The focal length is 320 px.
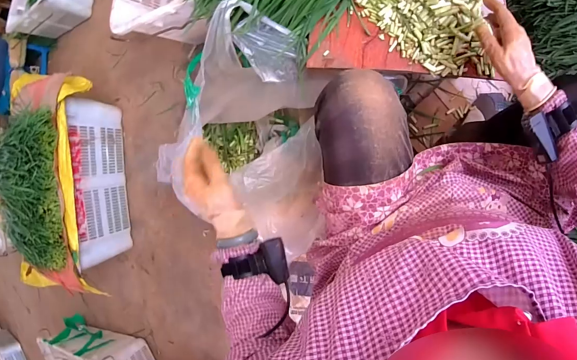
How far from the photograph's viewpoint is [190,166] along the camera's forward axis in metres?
0.468

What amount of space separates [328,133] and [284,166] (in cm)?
24.5

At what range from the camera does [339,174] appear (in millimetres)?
431

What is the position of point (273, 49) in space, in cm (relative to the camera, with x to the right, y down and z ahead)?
(-3.2, -24.3, 56.6)

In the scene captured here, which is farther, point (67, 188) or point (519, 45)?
point (67, 188)

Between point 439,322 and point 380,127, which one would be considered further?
point 380,127

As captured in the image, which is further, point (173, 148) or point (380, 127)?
point (173, 148)

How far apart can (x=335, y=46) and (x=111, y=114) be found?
989mm

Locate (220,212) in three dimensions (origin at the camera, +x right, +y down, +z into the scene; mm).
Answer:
(-99, 49, 466)

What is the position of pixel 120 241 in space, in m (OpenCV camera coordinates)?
(-0.669, 0.263, 1.142)

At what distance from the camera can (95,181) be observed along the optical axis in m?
1.017

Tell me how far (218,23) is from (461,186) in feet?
1.517

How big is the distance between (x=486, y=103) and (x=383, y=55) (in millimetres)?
429

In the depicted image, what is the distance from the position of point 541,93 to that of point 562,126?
53 millimetres

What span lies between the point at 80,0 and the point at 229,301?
4.606ft

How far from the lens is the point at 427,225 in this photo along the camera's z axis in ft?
1.190

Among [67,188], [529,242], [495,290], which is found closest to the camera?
[495,290]

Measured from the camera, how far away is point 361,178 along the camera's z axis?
0.418 meters

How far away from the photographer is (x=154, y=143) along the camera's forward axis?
3.838ft

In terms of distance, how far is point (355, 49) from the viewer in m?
0.528

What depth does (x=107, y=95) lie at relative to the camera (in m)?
1.185

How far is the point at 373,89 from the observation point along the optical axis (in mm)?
392

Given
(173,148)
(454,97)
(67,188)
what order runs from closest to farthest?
(173,148) → (454,97) → (67,188)
